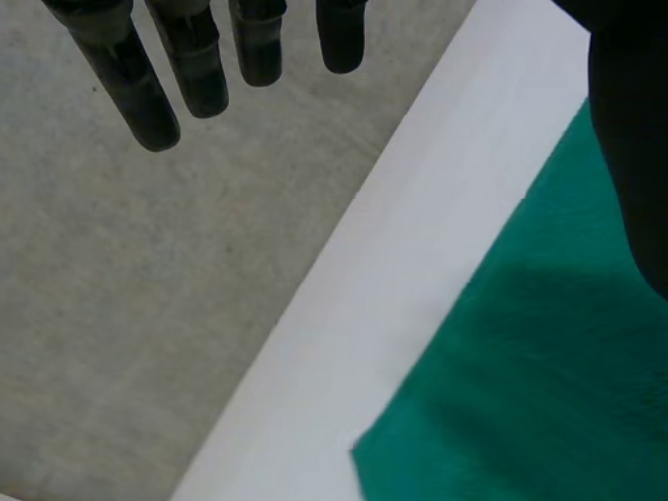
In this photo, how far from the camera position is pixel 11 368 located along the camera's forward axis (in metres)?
0.574

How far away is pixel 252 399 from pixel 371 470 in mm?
298

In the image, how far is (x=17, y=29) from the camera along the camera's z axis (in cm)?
56.0

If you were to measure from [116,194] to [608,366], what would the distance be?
1.795 ft

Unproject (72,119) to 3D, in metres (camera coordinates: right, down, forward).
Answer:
(-0.286, -0.143, 0.579)

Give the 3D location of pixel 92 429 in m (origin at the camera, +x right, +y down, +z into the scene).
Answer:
(-0.280, 0.208, 0.600)

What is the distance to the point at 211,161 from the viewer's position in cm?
62.2

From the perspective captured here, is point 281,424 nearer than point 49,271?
Yes

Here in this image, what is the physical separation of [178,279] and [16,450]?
0.257 metres

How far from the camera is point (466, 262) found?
1.049 feet

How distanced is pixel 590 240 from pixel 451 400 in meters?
0.103

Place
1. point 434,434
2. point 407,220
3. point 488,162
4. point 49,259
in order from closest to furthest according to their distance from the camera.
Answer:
point 434,434 < point 488,162 < point 407,220 < point 49,259

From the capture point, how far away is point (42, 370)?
58.3 centimetres

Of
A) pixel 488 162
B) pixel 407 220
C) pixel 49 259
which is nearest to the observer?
pixel 488 162

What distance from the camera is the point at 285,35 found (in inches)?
25.13

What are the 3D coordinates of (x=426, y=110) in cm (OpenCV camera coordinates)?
(11.0, -16.5, 60.5)

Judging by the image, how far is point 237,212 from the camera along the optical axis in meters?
0.634

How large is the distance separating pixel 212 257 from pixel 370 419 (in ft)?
1.214

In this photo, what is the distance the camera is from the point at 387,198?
1.769 ft

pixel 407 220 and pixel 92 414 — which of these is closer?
pixel 407 220

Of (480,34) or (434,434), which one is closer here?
(434,434)

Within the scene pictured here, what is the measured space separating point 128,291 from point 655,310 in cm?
55.1

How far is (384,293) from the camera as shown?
0.403 m
